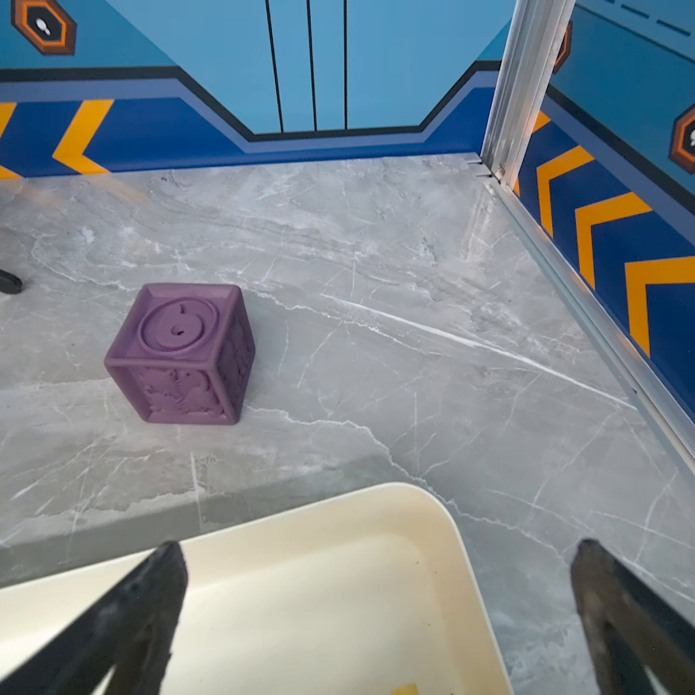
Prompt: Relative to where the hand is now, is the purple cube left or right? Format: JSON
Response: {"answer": "left"}

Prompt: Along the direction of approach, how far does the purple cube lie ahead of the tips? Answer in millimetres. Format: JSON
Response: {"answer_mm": 110}

